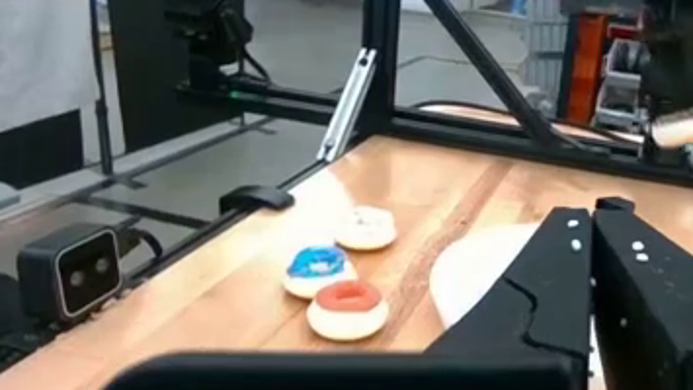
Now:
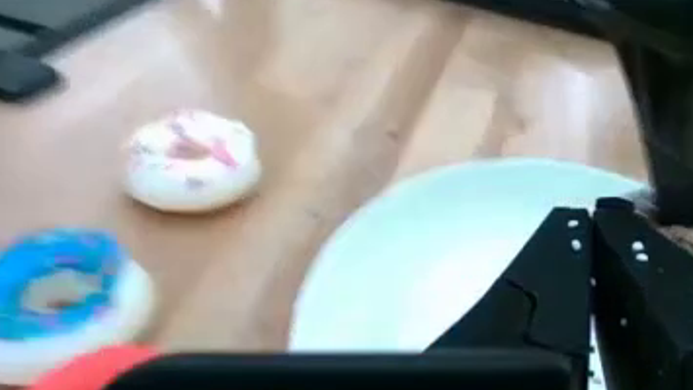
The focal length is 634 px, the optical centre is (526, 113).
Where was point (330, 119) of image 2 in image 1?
[429, 215]
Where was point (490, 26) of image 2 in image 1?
[524, 168]
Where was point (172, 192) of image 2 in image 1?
[357, 239]
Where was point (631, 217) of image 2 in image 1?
on the gripper
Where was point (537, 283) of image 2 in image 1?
on the gripper
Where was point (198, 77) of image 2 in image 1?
[358, 198]
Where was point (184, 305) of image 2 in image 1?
[367, 281]
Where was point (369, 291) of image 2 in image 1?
[450, 277]
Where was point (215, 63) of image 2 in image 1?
[366, 192]
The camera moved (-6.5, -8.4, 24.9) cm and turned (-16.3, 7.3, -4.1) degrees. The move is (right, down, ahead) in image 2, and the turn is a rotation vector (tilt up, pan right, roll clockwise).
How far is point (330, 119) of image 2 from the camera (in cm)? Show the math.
Same point in image 1: (429, 215)
Lens distortion: small
Without the rotation = (429, 215) rotated by (16.3, -7.3, 4.1) degrees = (344, 23)
Parallax in y = 23 - 119 = -96 px
Pixels from centre = 23 - 113 = -90 px
Depth = (focal length × move down - pixels from centre × move ahead) / parallax = (634 × (-8.4) - (-90) × 24.9) / (-96) = (-5325.6 - (-2241)) / (-96) = -3084.6 / (-96) = 32.1 cm
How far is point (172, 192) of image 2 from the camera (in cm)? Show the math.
Same point in image 1: (357, 239)
Lens distortion: small
Without the rotation = (357, 239) rotated by (16.3, -7.3, 4.1) degrees = (267, 43)
Parallax in y = 43 - 192 = -149 px
Pixels from centre = 43 - 113 = -70 px
Depth = (focal length × move down - pixels from centre × move ahead) / parallax = (634 × (-8.4) - (-70) × 24.9) / (-149) = (-5325.6 - (-1743)) / (-149) = -3582.6 / (-149) = 24.0 cm
